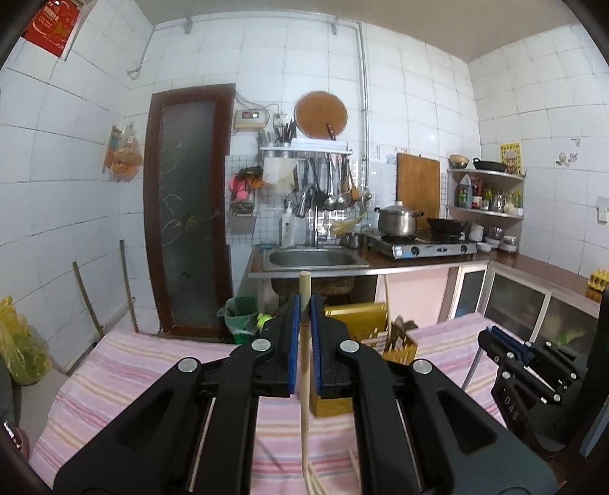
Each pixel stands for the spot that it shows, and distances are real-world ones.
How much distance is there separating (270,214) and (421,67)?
1.885 meters

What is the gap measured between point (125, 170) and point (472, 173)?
2664 mm

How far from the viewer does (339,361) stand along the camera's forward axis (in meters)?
0.075

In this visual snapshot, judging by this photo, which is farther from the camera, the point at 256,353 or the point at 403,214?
the point at 403,214

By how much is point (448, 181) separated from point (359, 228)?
962 mm

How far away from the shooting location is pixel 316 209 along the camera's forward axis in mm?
1458

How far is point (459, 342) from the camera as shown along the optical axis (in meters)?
0.444

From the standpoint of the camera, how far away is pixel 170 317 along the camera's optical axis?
1578 millimetres

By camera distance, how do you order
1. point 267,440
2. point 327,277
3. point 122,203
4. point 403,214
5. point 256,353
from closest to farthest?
1. point 256,353
2. point 267,440
3. point 327,277
4. point 403,214
5. point 122,203

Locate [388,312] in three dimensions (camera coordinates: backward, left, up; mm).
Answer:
(-359, -139, -115)

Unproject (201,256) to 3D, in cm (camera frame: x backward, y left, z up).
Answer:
(-153.5, 72.2, -9.6)

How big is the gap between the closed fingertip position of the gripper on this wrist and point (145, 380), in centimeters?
41.0

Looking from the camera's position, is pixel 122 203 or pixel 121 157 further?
pixel 122 203

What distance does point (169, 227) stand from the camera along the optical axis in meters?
1.463

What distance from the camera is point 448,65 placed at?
150.6 cm

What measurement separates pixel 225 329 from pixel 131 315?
2.607 feet

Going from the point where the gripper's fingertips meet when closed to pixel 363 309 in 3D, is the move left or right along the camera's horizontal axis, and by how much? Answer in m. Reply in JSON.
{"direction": "right", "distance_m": 0.093}

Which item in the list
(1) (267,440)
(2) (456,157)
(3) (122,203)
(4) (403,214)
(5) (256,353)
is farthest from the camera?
(2) (456,157)

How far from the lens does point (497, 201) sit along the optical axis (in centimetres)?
138.8

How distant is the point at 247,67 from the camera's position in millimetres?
1301

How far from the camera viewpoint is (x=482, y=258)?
4.131 ft

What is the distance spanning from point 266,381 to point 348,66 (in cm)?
196.2

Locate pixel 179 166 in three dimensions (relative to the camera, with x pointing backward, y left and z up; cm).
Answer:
(-139.1, 85.9, 52.1)

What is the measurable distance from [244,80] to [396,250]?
1.483 metres

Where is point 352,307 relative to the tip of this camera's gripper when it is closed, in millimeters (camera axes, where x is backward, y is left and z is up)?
(-222, -75, -67)

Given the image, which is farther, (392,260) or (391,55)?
(391,55)

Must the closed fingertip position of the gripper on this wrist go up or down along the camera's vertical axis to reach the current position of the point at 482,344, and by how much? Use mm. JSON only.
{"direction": "down", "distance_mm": 59}
